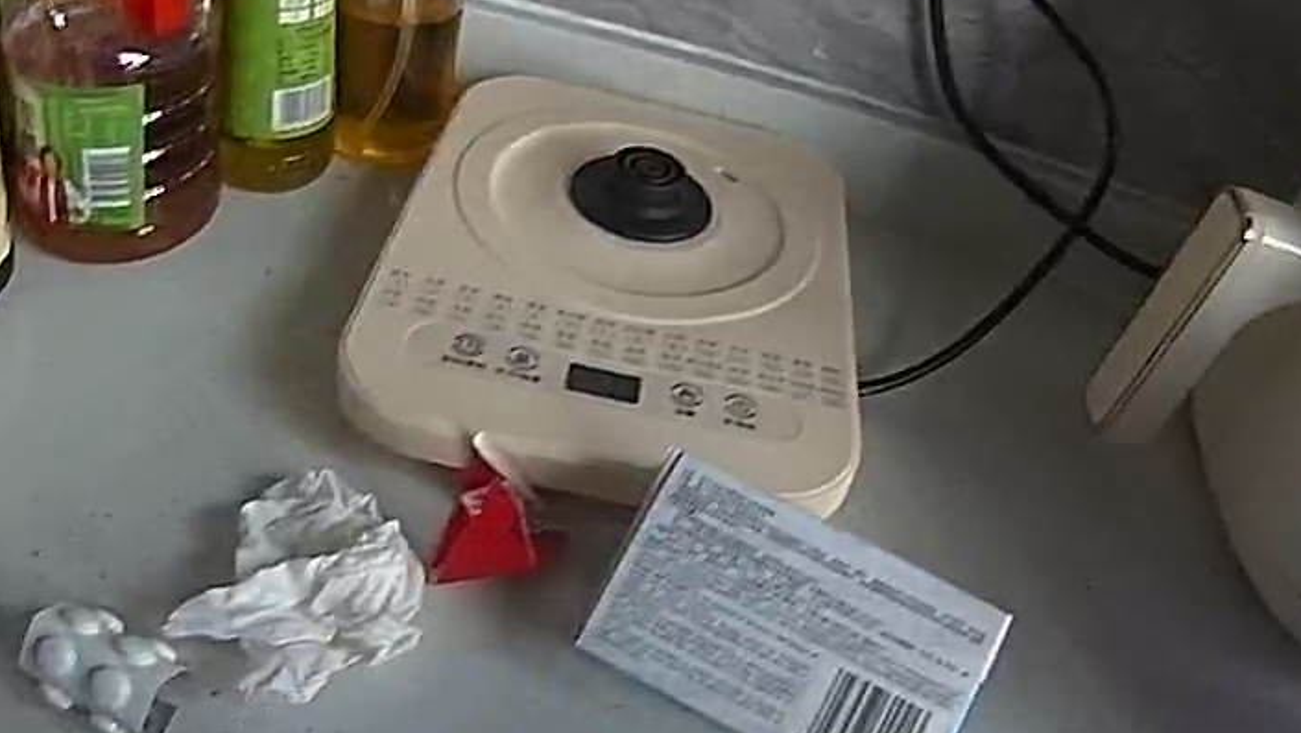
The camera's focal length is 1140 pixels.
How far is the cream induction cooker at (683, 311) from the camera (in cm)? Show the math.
Physical span ≈ 16.6 cm
Endpoints: (387, 249), (853, 347)
Span in pixels = √((853 - 387)² + (347 - 249)²) = 476 px
Distance = focal length · physical span / span in pixels = 1140 · 16.6 / 476 = 39.8 cm
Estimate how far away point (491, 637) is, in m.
0.312
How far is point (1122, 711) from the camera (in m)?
0.348
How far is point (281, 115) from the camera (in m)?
0.402
